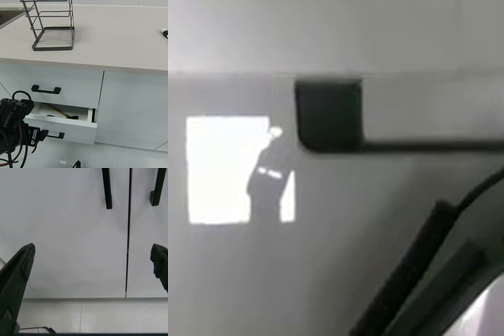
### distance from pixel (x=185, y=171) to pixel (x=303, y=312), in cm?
8.0 cm

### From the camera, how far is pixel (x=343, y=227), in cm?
29.0 cm

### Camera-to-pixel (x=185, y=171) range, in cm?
28.5 cm

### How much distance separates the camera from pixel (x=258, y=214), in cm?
28.7 cm

